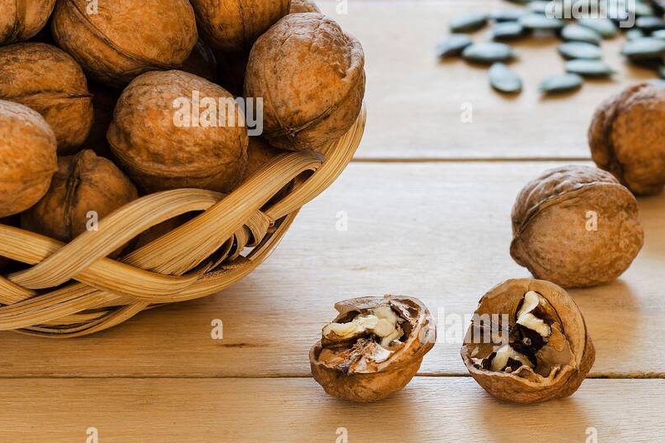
Would you say the spot at pixel [407, 211] or the open walnut shell @ [528, 343] is farther from the camera?
spot at pixel [407, 211]
Could you estimate how far the woven basket is from the camera? Report lengths in millimeters. Just the number.
477
How far back from the lens is the spot at pixel [151, 357]? Report lengths in millimeters. Just the number.
522
Quick sanity check: the spot at pixel [278, 30] more than 1100 mm out from the camera? True or false?
False
Tell me how far into the scene the spot at pixel [298, 343] sits, measured from the camera. Report lengths in millimeters. Just the number.
529
